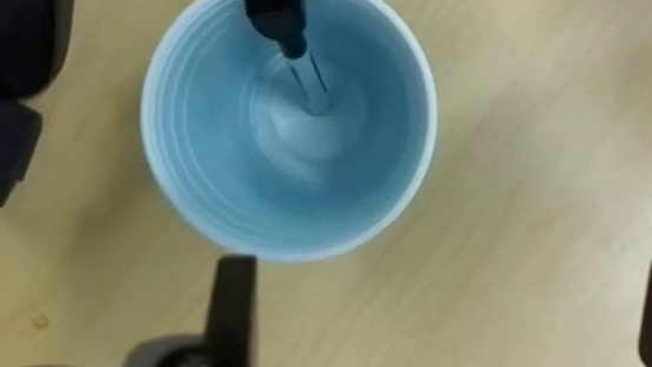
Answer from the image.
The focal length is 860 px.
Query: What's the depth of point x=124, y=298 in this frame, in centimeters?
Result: ~41.4 centimeters
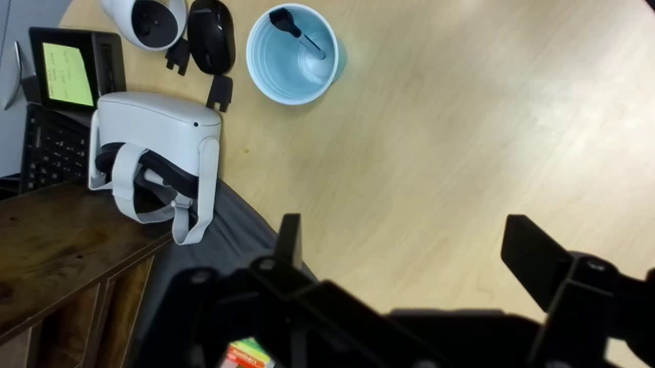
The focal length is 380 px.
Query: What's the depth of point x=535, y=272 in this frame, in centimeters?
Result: ~13.4 centimeters
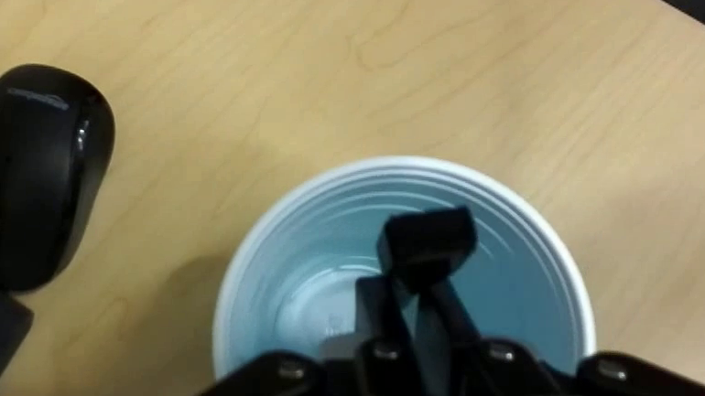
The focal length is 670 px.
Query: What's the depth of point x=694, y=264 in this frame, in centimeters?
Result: ~31.1 centimeters
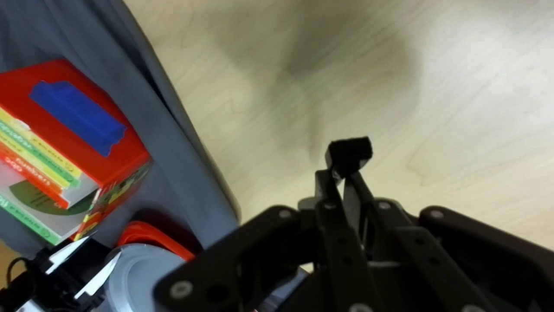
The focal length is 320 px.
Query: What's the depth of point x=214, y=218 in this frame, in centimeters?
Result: ~33.0 centimeters
